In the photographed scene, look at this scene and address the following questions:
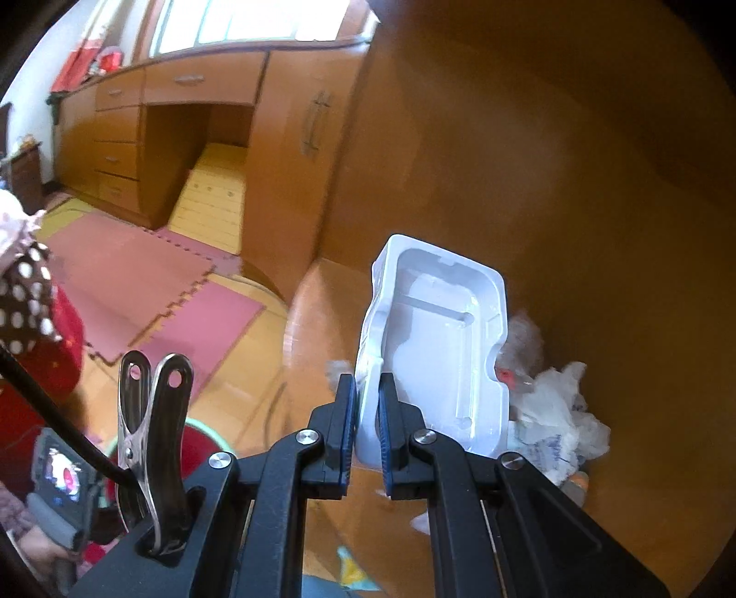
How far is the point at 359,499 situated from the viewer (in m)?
0.174

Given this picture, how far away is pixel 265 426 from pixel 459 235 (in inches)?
24.01

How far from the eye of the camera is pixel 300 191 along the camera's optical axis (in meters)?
0.605

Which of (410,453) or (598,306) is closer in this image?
(410,453)

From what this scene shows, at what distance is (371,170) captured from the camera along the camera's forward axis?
0.986 ft

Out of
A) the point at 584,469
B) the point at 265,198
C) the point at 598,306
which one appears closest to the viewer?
the point at 584,469

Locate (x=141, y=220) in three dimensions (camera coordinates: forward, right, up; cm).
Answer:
(96.2, -107.1, 42.0)

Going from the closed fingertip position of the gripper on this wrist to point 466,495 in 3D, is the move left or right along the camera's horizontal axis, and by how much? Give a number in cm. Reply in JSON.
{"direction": "right", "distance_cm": 2.3}

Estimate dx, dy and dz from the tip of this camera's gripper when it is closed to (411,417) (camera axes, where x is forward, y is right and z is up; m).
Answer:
(-0.035, 0.014, -0.002)

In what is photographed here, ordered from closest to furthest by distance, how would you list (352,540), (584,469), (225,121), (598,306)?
1. (352,540)
2. (584,469)
3. (598,306)
4. (225,121)

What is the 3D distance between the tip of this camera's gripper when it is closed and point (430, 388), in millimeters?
32

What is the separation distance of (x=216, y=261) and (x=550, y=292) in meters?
1.099

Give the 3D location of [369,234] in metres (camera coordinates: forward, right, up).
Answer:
(0.350, 0.000, 0.095)

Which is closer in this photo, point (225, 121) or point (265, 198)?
point (265, 198)

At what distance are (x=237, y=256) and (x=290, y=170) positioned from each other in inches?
23.15

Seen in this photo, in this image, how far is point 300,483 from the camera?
67 mm

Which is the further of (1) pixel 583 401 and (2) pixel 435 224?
(2) pixel 435 224

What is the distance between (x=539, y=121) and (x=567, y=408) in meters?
0.291

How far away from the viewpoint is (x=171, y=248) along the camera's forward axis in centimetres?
96.5

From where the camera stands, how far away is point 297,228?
0.662 metres

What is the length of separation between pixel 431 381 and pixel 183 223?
4.368 ft

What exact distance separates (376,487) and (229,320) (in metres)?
0.786

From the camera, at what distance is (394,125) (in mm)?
261

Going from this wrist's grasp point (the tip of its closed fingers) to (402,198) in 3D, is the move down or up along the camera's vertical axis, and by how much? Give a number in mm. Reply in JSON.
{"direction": "up", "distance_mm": 165}

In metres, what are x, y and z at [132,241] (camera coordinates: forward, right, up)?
(0.908, -1.059, 0.305)

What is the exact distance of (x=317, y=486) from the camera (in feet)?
0.221

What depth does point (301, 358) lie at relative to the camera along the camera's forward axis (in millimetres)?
258
